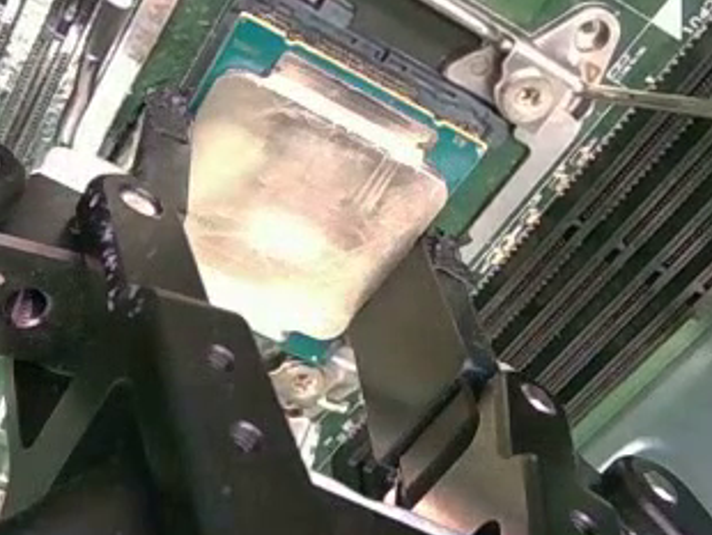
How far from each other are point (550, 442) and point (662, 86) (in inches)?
2.90

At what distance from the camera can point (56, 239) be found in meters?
0.10

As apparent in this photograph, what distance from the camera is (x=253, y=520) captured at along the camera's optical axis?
2.75 inches

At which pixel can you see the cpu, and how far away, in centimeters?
(315, 216), 14.7 centimeters

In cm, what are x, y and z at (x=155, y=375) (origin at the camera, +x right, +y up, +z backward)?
(-1.8, -1.0, -8.1)

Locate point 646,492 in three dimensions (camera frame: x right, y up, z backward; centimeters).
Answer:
(3.5, -2.7, -11.7)

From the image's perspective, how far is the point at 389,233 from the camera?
0.494 feet

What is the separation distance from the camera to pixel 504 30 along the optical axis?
146 mm

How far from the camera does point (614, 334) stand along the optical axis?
0.619 ft

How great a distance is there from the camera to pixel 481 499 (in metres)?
0.11

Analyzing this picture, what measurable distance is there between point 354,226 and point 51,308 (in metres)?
0.06

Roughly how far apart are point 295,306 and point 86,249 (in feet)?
0.19

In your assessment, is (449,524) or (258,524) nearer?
(258,524)

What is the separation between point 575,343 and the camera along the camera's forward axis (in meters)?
0.19

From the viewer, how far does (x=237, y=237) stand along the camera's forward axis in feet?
0.48

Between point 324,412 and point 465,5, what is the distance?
0.292ft

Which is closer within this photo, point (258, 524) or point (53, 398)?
point (258, 524)

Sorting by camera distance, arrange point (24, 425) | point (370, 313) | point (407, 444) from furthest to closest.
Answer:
point (370, 313)
point (407, 444)
point (24, 425)
